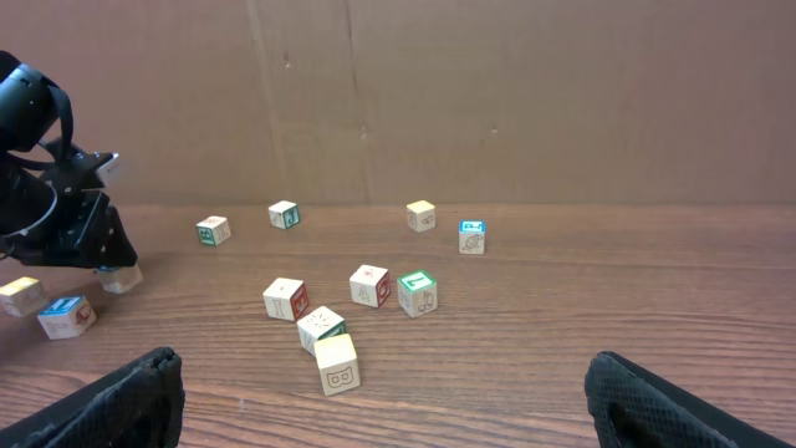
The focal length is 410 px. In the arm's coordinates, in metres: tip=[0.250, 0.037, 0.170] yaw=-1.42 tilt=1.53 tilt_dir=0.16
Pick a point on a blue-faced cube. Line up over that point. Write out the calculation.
Blue-faced cube: pixel (470, 228)
Going straight down, the gripper lands: below the picture
Error right in the picture ≈ 0.076 m
Error up in the picture ≈ 0.360 m
Picture right, in the arm's axes = (cos(yaw), sin(yaw)) = (cos(-1.42), sin(-1.42)) = (0.150, -0.989)
Picture up, in the arm's axes = (-sin(yaw), cos(yaw)) = (0.989, 0.150)
Move = error right × picture right + error up × picture up = 0.076 × (0.150, -0.989) + 0.360 × (0.989, 0.150) = (0.367, -0.021) m
New position = tip + move = (0.250, 0.037) + (0.367, -0.021) = (0.617, 0.016) m
Length of the move = √(0.367² + (-0.021)²) = 0.368 m
Lined up to begin with (within 0.02 m)? 0.368 ≥ 0.02, so no
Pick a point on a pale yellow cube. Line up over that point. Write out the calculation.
Pale yellow cube: pixel (336, 352)
Going straight down, the gripper lands: below the picture
Error right in the picture ≈ -0.059 m
Error up in the picture ≈ 0.167 m
Picture right, in the arm's axes = (cos(yaw), sin(yaw)) = (cos(-1.42), sin(-1.42)) = (0.150, -0.989)
Picture up, in the arm's axes = (-sin(yaw), cos(yaw)) = (0.989, 0.150)
Move = error right × picture right + error up × picture up = -0.059 × (0.150, -0.989) + 0.167 × (0.989, 0.150) = (0.156, 0.083) m
New position = tip + move = (0.250, 0.037) + (0.156, 0.083) = (0.406, 0.120) m
Length of the move = √(0.156² + 0.083²) = 0.177 m
Lined up to begin with (within 0.02 m)? 0.177 ≥ 0.02, so no
